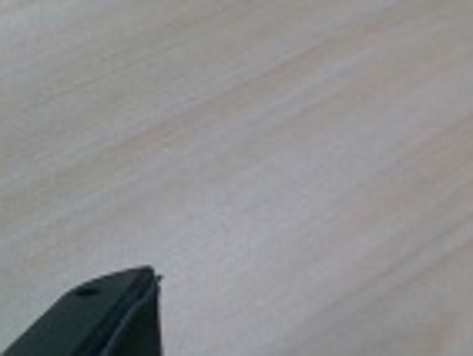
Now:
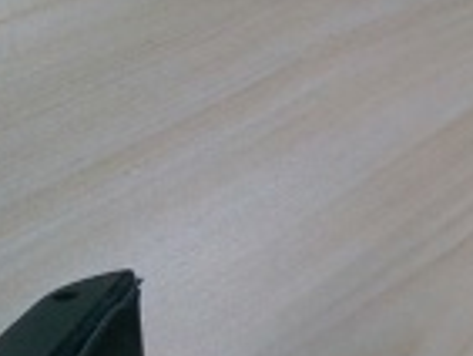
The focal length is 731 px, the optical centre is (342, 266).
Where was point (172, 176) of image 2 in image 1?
[202, 154]
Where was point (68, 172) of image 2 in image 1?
[98, 150]
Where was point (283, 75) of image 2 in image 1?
[315, 54]
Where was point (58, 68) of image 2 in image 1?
[89, 46]
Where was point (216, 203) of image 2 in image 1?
[246, 182]
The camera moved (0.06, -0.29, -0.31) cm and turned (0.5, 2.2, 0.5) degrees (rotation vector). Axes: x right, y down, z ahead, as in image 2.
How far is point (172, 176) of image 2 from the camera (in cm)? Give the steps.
In image 1: (202, 154)
Lens distortion: small
Without the rotation = (202, 154) rotated by (-0.5, -2.2, -0.5) degrees = (172, 161)
Parallax in y = 161 - 176 = -15 px
Pixels from centre = 161 - 266 = -105 px
Depth = (focal length · move down - pixels from centre · move ahead) / parallax = (731 · (-0.29) - (-105) · (-0.31)) / (-15) = (-211.99 - 32.55) / (-15) = -244.54 / (-15) = 16.3 cm
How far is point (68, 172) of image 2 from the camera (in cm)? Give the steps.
In image 1: (98, 150)
Lens distortion: small
Without the rotation = (98, 150) rotated by (-0.5, -2.2, -0.5) degrees = (66, 157)
Parallax in y = 157 - 172 = -15 px
Pixels from centre = 157 - 266 = -109 px
Depth = (focal length · move down - pixels from centre · move ahead) / parallax = (731 · (-0.29) - (-109) · (-0.31)) / (-15) = (-211.99 - 33.79) / (-15) = -245.78 / (-15) = 16.4 cm
